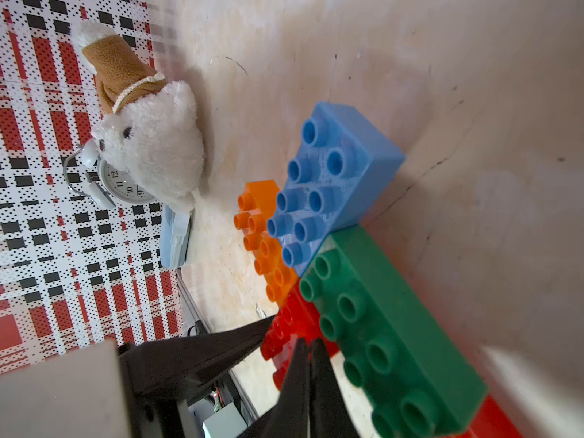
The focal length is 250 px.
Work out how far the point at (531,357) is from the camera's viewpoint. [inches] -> 3.1 in
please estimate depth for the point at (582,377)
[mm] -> 69 mm
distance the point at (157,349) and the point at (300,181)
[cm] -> 10.5 cm
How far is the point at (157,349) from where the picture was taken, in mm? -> 124 mm
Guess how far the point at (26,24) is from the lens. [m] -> 0.448 m
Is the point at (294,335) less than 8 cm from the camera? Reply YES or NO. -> NO
